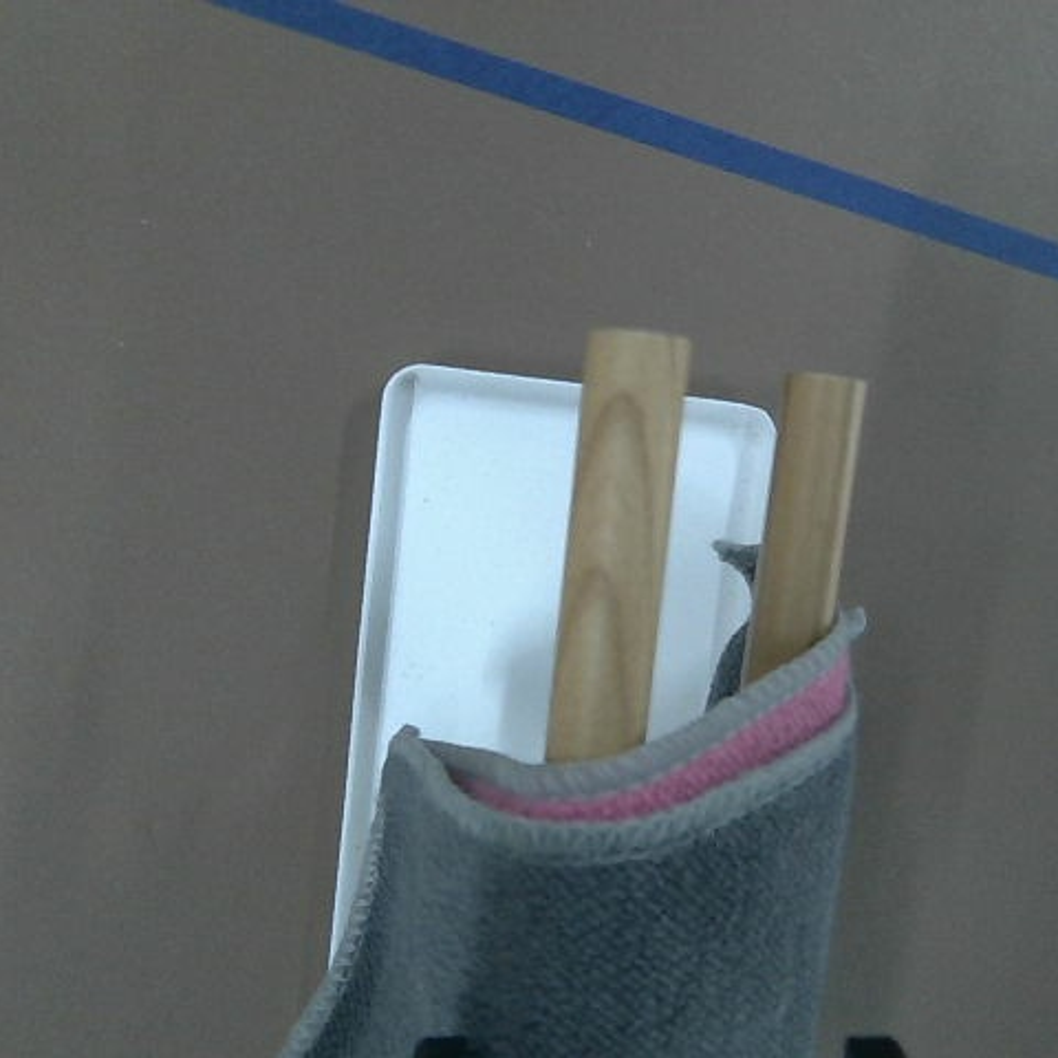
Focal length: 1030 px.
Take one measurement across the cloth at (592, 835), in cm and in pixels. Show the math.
Real size ~ 8.1 cm
Endpoints: (373, 835), (843, 835)
Size in the image = 843 - 373 = 470 px
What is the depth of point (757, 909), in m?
0.149
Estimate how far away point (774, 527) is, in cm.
18.1
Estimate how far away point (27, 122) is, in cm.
24.5
